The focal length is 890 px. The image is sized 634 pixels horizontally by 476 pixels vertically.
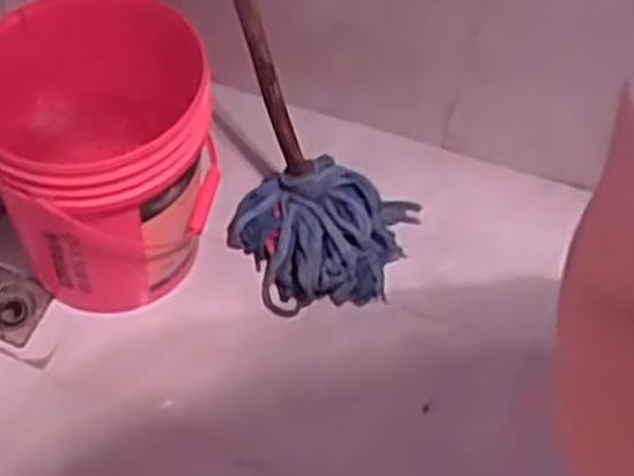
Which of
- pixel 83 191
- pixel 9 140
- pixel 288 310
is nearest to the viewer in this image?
pixel 83 191

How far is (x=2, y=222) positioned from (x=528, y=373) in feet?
2.402

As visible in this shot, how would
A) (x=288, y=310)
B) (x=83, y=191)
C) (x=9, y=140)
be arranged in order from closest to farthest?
(x=83, y=191)
(x=9, y=140)
(x=288, y=310)

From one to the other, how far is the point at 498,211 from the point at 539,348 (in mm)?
217

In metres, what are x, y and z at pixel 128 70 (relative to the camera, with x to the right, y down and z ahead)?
(-0.253, -0.228, 1.184)

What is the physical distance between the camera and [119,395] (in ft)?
3.801

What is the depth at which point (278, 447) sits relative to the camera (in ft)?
3.756

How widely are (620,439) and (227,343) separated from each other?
927 millimetres

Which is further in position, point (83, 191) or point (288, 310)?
point (288, 310)

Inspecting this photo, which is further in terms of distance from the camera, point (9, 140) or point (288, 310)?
point (288, 310)

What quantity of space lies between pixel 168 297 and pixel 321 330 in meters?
0.211

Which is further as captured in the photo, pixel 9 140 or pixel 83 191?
pixel 9 140

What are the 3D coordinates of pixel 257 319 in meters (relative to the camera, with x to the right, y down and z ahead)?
(-0.085, 0.110, 1.252)

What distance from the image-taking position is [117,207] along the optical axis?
1.025m

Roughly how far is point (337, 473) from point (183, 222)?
0.349m

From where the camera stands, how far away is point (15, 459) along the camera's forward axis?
1.091m

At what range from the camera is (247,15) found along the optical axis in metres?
1.165

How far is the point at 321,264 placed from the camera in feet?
4.052

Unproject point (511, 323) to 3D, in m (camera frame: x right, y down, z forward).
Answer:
(0.237, 0.105, 1.254)

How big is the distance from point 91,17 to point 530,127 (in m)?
0.618

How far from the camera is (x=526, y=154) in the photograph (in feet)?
4.453

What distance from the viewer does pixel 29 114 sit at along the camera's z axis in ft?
3.721

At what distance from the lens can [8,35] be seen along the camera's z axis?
106.1cm
